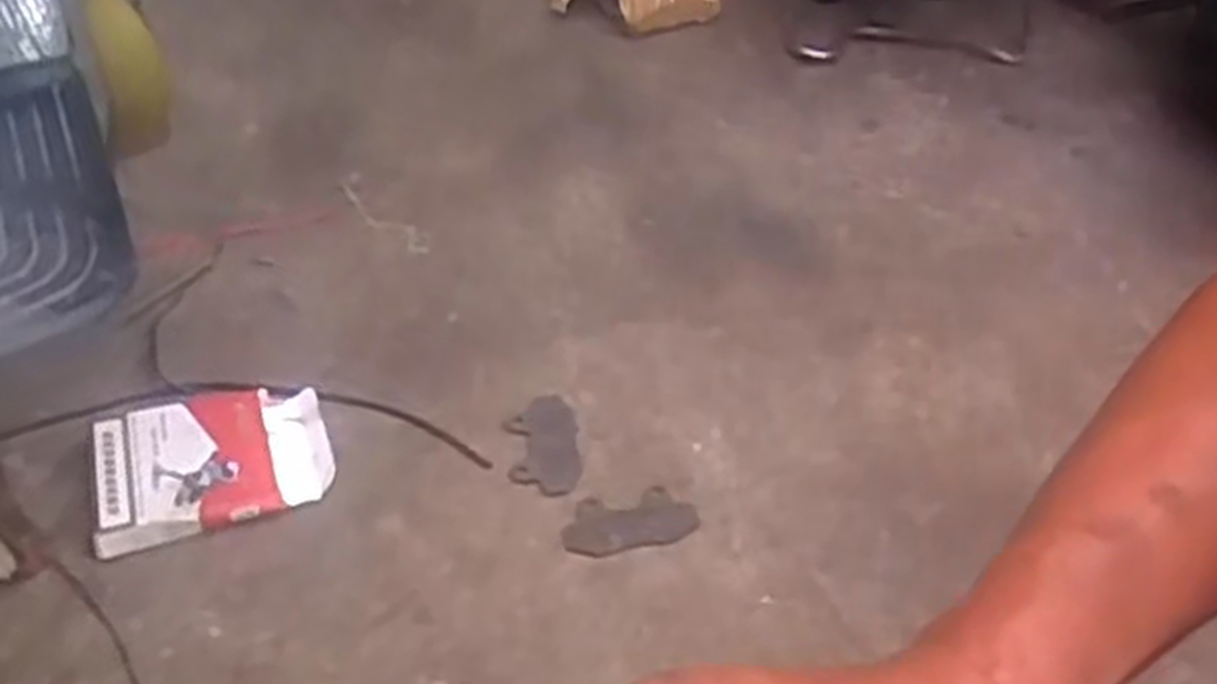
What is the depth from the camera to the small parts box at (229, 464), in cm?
64.8
